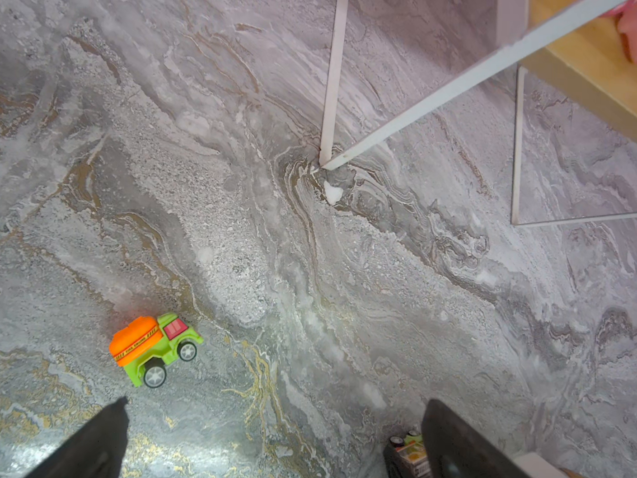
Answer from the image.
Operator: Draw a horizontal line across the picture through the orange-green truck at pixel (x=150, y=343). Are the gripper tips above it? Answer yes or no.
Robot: No
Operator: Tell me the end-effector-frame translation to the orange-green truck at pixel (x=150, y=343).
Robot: 7.6 centimeters left, 4.7 centimeters down and 7.8 centimeters forward
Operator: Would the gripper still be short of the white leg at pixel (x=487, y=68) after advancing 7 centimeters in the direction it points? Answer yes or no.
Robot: Yes
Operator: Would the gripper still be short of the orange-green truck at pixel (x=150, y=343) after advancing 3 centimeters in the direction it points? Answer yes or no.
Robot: Yes
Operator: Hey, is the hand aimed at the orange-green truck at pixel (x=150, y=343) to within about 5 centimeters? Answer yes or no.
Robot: No
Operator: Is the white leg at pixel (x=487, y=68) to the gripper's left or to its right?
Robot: Right
